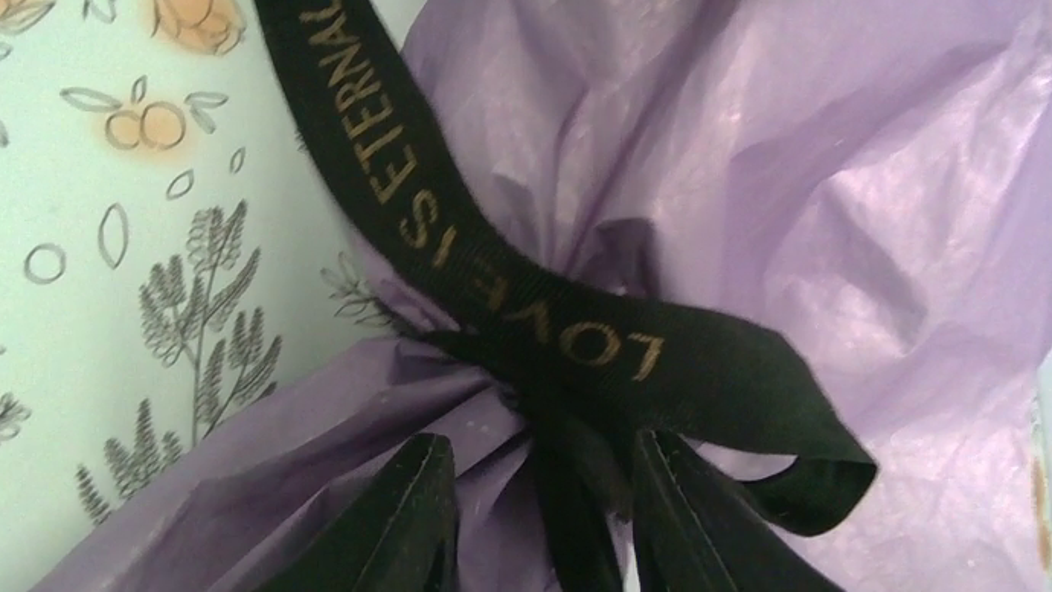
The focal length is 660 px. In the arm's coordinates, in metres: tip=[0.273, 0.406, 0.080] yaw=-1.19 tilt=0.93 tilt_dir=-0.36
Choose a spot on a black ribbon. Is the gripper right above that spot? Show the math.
Black ribbon: at (633, 371)
Going straight down, the gripper lands at: (399, 436)
Error right in the image ~ 0.016 m
Error up in the image ~ 0.013 m
Image right, in the arm's axes = (cos(yaw), sin(yaw)) = (cos(-1.19), sin(-1.19)) = (0.372, -0.928)
Image up, in the arm's axes = (-sin(yaw), cos(yaw)) = (0.928, 0.372)
Move = error right * image right + error up * image up = 0.016 * (0.372, -0.928) + 0.013 * (0.928, 0.372) = (0.018, -0.010) m
Goal = tip + move = (0.273, 0.406) + (0.018, -0.010) = (0.291, 0.396) m
Length of the move = sqrt(0.018**2 + (-0.010)**2) = 0.021 m
Lined up (within 0.02 m)? 0.021 >= 0.02, so no
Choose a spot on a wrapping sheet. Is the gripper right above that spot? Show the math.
Wrapping sheet: at (776, 87)
Going straight down, the gripper lands at: (399, 436)
Error right in the image ~ 0.036 m
Error up in the image ~ 0.062 m
Image right, in the arm's axes = (cos(yaw), sin(yaw)) = (cos(-1.19), sin(-1.19)) = (0.372, -0.928)
Image up, in the arm's axes = (-sin(yaw), cos(yaw)) = (0.928, 0.372)
Move = error right * image right + error up * image up = 0.036 * (0.372, -0.928) + 0.062 * (0.928, 0.372) = (0.071, -0.010) m
Goal = tip + move = (0.273, 0.406) + (0.071, -0.010) = (0.344, 0.396) m
Length of the move = sqrt(0.071**2 + (-0.010)**2) = 0.072 m
Lined up (within 0.02 m)? 0.072 >= 0.02, so no
